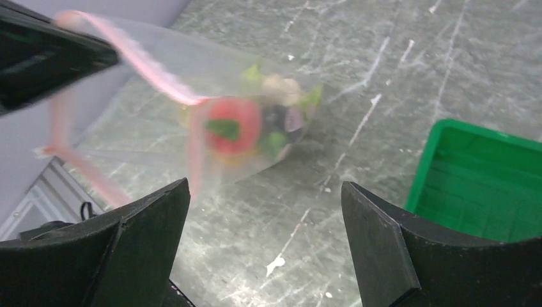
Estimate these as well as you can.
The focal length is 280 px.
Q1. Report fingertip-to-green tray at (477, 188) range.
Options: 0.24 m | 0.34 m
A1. 0.34 m

